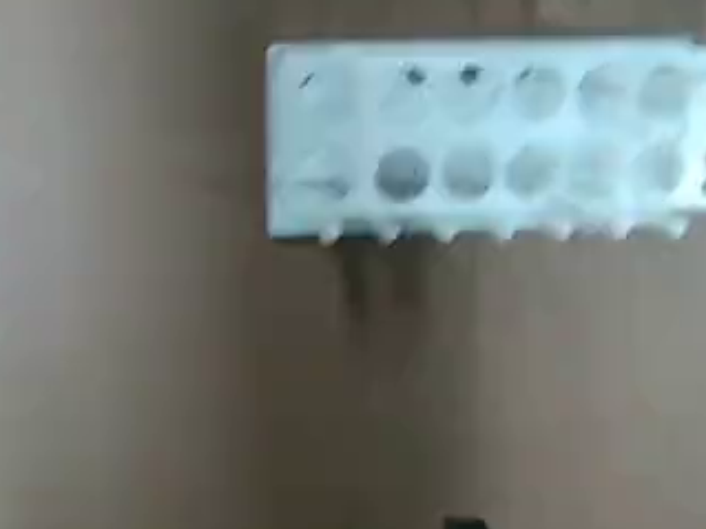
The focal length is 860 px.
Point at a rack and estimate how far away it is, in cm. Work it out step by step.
Pixel: (538, 142)
Opposite edges: (534, 38), (537, 233)
Size in pixels = √((537 - 534)² + (233 - 38)²) = 195 px
True size ≈ 8.8 cm
Distance = focal length × true size / size in pixels = 860 × 8.8 / 195 = 38.8 cm
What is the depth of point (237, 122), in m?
0.453
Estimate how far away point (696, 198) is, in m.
0.382
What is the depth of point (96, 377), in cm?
48.9
